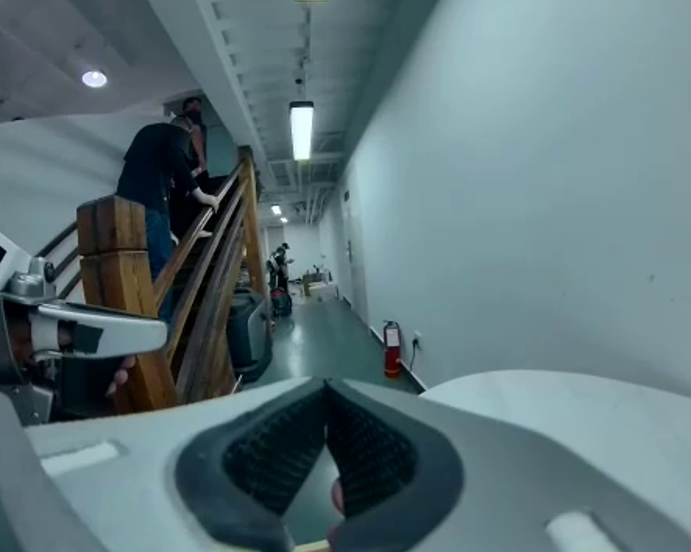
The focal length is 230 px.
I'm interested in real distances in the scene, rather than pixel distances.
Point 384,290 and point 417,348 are 0.8 m apart.
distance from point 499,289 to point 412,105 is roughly 1.2 m
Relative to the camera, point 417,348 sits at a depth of 1.7 m.
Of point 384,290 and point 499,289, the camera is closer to point 499,289.
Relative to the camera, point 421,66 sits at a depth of 1.0 m.
